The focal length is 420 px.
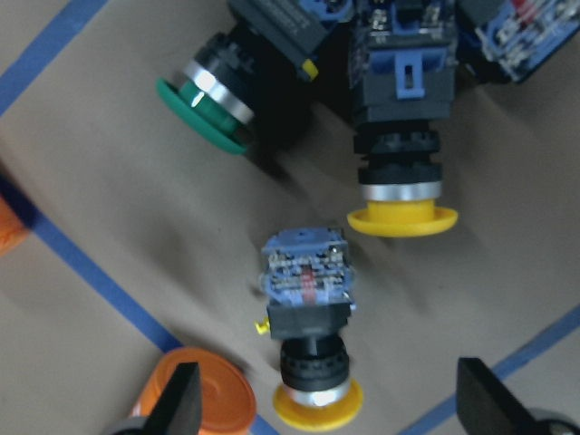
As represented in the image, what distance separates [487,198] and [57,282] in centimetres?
19.3

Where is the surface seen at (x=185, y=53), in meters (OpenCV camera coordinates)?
(-0.042, -0.065, 0.164)

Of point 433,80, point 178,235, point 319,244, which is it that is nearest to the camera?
point 433,80

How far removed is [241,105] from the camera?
13.9cm

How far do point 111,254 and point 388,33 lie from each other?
144 mm

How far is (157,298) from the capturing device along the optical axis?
192 mm

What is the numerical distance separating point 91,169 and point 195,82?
0.07 m

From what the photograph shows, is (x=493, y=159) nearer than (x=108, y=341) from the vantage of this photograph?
Yes

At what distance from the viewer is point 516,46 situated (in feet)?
0.45

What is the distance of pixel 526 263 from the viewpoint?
18.6cm

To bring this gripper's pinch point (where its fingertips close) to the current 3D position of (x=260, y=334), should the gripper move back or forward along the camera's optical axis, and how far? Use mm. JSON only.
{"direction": "forward", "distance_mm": 36}

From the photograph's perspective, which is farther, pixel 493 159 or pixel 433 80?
pixel 493 159

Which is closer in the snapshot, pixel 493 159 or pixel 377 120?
pixel 377 120

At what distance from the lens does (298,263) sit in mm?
156

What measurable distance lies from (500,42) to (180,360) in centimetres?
17.6

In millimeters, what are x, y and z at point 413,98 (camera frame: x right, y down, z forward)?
(38, -38, 133)

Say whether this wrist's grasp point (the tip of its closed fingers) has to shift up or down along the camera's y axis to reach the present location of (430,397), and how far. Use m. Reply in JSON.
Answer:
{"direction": "down", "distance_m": 0.029}

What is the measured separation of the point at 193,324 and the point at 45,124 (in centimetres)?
10.6

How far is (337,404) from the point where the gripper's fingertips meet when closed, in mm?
16

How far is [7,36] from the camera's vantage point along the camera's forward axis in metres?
0.16

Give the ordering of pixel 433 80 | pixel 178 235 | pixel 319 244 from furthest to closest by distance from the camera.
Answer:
pixel 178 235
pixel 319 244
pixel 433 80

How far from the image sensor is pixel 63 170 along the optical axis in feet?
0.58

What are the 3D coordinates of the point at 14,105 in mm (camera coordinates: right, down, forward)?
(-113, -46, 170)

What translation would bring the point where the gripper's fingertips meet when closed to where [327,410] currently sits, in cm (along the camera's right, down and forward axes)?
(0.1, 1.7, 0.3)

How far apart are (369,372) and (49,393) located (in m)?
0.16

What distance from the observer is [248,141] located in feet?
0.57

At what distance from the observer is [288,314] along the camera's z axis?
15.8 cm
